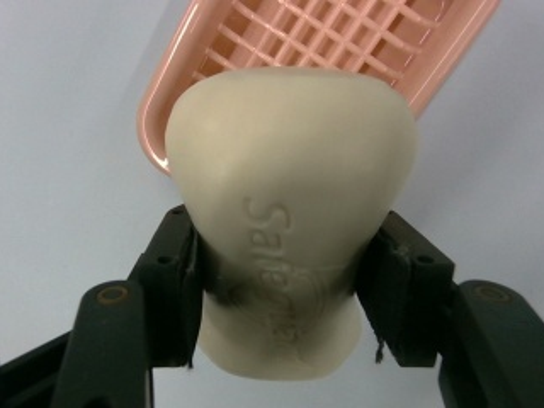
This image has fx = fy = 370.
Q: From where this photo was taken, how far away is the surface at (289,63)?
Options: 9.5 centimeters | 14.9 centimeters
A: 14.9 centimeters
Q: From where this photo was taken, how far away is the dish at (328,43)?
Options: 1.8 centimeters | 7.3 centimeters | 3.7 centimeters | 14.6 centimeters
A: 14.6 centimeters
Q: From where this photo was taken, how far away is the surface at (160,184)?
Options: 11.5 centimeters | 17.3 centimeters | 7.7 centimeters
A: 17.3 centimeters
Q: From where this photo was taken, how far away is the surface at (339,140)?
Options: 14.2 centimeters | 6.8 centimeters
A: 6.8 centimeters
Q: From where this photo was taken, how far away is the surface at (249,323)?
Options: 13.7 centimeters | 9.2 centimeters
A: 9.2 centimeters
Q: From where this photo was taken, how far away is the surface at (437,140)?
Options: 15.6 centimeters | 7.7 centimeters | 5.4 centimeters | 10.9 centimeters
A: 15.6 centimeters
